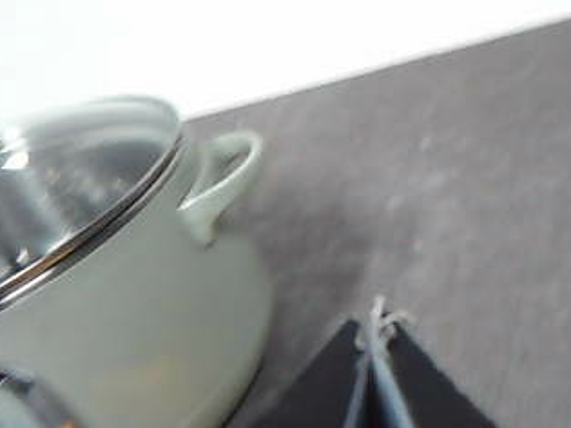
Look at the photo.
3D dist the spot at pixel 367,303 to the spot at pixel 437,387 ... 37.3 centimeters
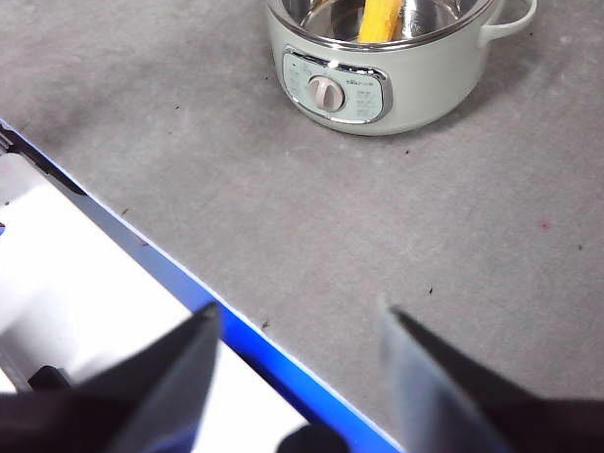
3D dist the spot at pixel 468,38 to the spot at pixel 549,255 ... 21.7 centimeters
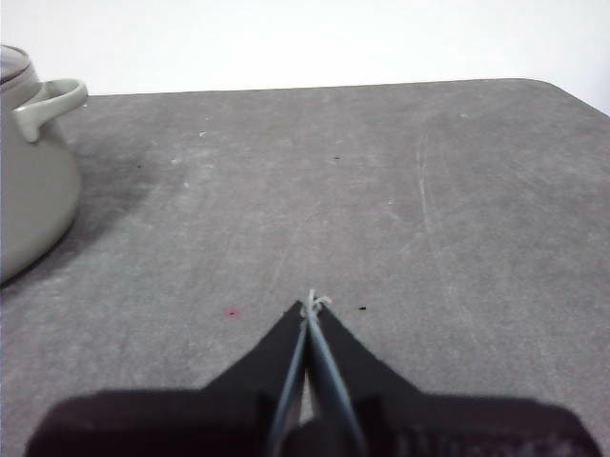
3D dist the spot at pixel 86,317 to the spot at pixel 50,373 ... 4.5 centimeters
